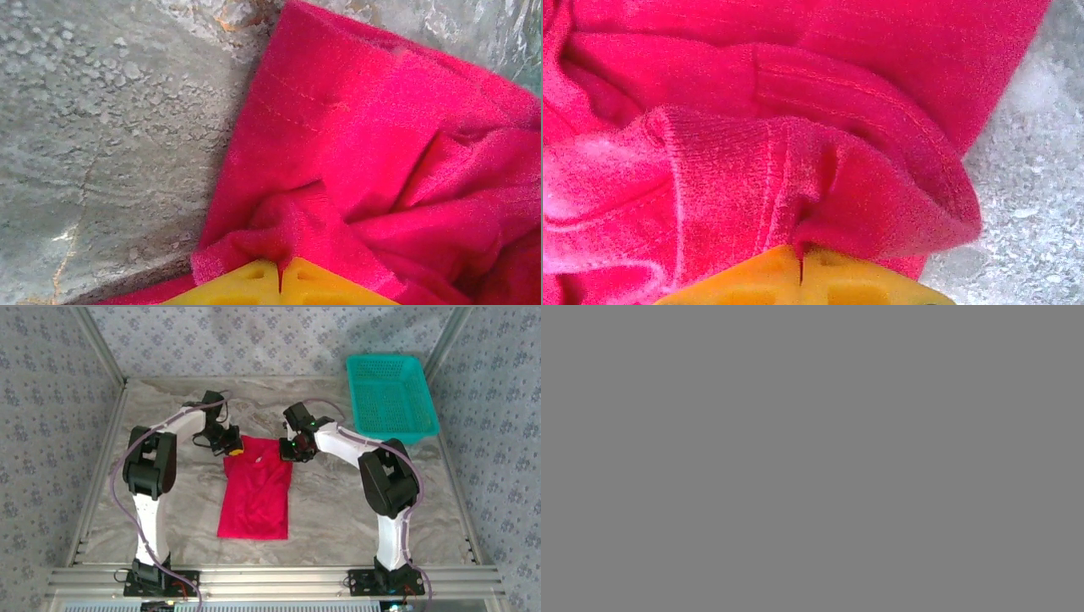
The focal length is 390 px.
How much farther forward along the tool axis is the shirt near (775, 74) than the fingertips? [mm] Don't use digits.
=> Forty-three millimetres.
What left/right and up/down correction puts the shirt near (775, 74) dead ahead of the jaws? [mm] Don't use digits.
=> Left by seven millimetres, then up by thirty-two millimetres.
